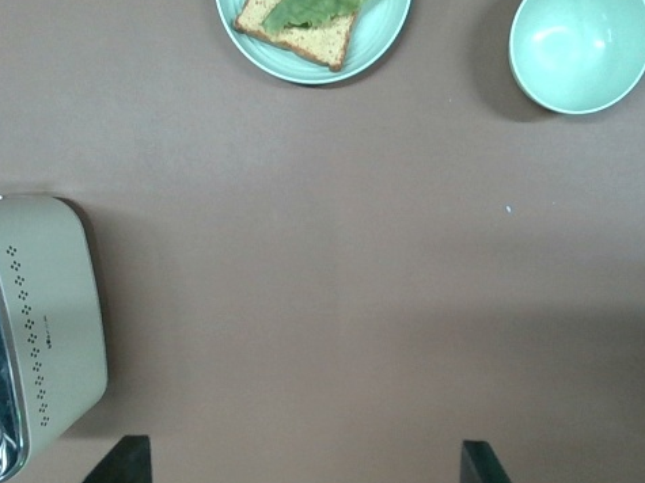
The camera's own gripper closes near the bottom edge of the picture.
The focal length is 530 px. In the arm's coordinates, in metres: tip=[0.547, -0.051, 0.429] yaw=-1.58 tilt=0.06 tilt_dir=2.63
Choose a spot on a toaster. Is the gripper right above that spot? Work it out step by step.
Toaster: at (2, 324)
Where the gripper would land: (341, 272)
Gap right in the image ≈ -0.278 m
Gap up in the image ≈ -0.015 m
Image right, in the arm's axes = (cos(yaw), sin(yaw)) = (cos(-1.58), sin(-1.58)) = (-0.009, -1.000)
Image up, in the arm's axes = (-sin(yaw), cos(yaw)) = (1.000, -0.009)
Move = gap right × image right + gap up × image up = -0.278 × (-0.009, -1.000) + (-0.015) × (1.000, -0.009) = (-0.012, 0.278) m
Target = tip + move = (0.547, -0.051) + (-0.012, 0.278) = (0.535, 0.227) m
Distance to move = √((-0.012)² + 0.278²) = 0.278 m
Lined up (within 0.02 m)? 0.278 ≥ 0.02, so no
